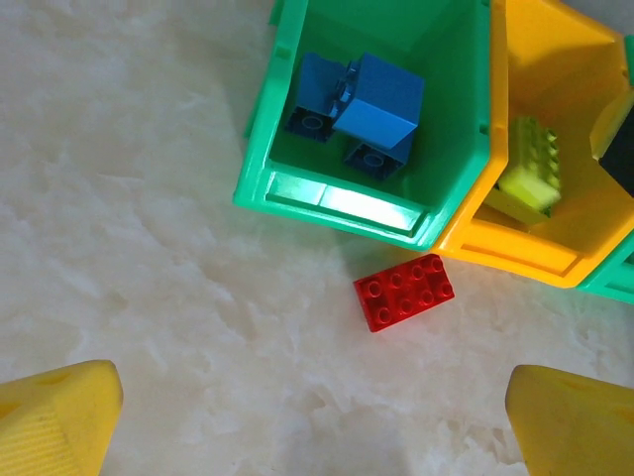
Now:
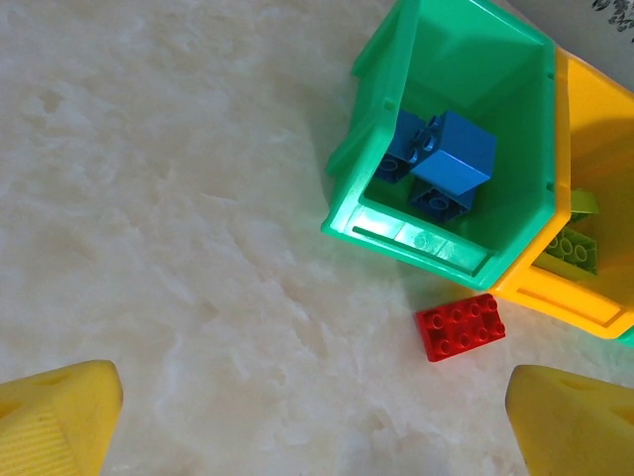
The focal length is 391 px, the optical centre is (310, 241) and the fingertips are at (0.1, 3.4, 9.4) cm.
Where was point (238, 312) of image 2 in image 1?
[151, 301]
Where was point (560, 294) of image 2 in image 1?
[509, 246]
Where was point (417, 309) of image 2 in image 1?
[357, 276]
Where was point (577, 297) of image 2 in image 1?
[528, 247]
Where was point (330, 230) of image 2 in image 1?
[242, 201]
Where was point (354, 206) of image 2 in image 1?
[260, 172]
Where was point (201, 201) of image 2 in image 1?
[100, 183]
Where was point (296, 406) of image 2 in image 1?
[224, 392]
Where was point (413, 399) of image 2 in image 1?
[357, 372]
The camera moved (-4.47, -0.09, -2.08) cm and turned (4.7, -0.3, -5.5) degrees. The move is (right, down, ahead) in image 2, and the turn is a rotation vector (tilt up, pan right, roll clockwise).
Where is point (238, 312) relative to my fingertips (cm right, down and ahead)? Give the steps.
Same point in image 1: (151, 301)
Lens distortion: small
Without the rotation = (151, 301) rotated by (-4.7, 0.3, 5.5) degrees = (144, 318)
Disparity in x = 144 - 238 = -94 px
Pixels from centre = 144 - 310 = -166 px
Depth = (focal length * move right - pixels from centre * move ahead) / disparity = (391 * (-4.47) - (-166) * (-2.08)) / (-94) = (-1747.77 - 345.28) / (-94) = -2093.05 / (-94) = 22.3 cm
Right of the camera = (x - centre x) * depth / focal length = (238 - 310) * 22.3 / 391 = -4.1 cm
Down from the camera = (y - centre y) * depth / focal length = (312 - 241) * 22.3 / 391 = 4.0 cm
Offset = (right, down, depth) - fingertips = (-4.1, 4.0, 22.3) - (0.1, 3.4, 9.4) = (-4.2, 0.6, 12.9) cm
Between the fingers? no
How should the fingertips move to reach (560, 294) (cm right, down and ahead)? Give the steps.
Same point in image 1: (509, 246)
Lens distortion: small
Without the rotation = (509, 246) rotated by (-4.7, 0.3, 5.5) degrees = (510, 298)
Disparity in x = 510 - 560 = -50 px
Pixels from centre = 510 - 310 = 200 px
Depth = (focal length * move right - pixels from centre * move ahead) / disparity = (391 * (-4.47) - 200 * (-2.08)) / (-50) = (-1747.77 - (-416)) / (-50) = -1331.77 / (-50) = 26.6 cm
Right of the camera ≈ 17.2 cm
Down from the camera ≈ 3.6 cm
Offset = (right, down, depth) - fingertips = (17.2, 3.6, 26.6) - (0.1, 3.4, 9.4) = (17.1, 0.2, 17.2) cm
Between the fingers? no
